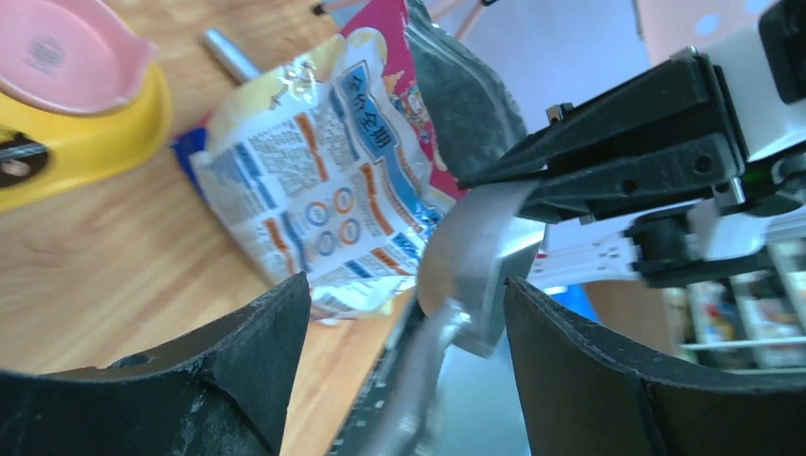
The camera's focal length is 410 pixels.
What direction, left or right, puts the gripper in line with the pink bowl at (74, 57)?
left
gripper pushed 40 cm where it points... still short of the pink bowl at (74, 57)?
nope
